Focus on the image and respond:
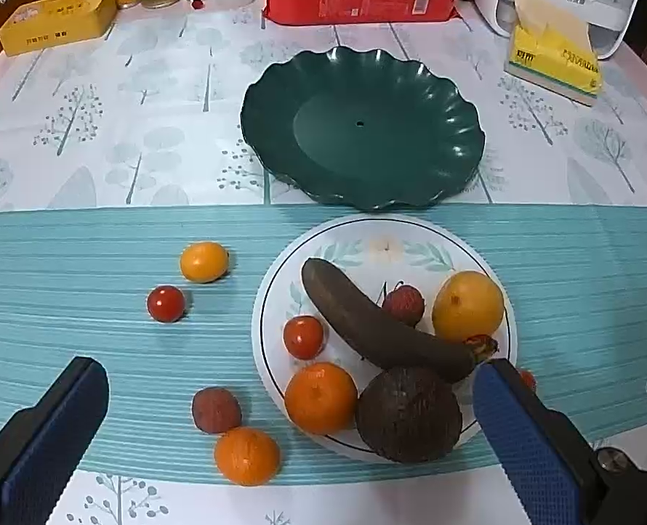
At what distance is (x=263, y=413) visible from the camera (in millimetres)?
288

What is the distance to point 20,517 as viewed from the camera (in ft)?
0.197

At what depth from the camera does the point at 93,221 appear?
0.362 meters

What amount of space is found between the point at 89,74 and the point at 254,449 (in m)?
0.502

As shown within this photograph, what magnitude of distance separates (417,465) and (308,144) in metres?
0.299

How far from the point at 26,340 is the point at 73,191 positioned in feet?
0.514

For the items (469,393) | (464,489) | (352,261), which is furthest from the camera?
(352,261)

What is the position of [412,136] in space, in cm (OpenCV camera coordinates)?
(9.1, -12.6, 43.3)

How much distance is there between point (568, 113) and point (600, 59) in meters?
0.237

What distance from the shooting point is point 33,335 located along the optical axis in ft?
0.983

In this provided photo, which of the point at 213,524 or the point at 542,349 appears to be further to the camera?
the point at 542,349

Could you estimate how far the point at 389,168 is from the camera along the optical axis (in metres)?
0.409

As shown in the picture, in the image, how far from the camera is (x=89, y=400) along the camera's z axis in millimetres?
95

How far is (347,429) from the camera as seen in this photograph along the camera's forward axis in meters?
0.286

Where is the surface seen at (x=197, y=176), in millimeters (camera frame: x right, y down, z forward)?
(-116, -80, 396)

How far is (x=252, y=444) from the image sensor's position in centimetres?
24.5

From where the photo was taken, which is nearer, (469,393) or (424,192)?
(469,393)

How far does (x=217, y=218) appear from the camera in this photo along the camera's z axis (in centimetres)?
37.2

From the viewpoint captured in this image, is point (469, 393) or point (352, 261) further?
point (352, 261)

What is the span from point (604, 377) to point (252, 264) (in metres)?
0.309

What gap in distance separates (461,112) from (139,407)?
1.339 ft

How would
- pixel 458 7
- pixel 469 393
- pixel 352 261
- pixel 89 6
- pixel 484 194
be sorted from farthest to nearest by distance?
pixel 458 7 → pixel 89 6 → pixel 484 194 → pixel 352 261 → pixel 469 393

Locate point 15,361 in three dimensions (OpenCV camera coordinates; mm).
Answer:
(-239, 82, 285)
